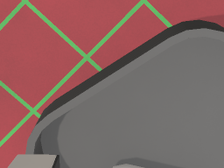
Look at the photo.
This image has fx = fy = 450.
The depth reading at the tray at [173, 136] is 24.9 centimeters.
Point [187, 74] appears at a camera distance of 23.7 centimeters.
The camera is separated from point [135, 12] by 23.0 centimeters.
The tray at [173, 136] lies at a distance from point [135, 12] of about 7.2 centimeters.
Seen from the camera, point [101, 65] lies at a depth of 24.1 centimeters.
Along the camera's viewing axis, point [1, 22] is 23.6 centimeters out.
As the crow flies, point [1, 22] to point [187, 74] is 10.1 centimeters.
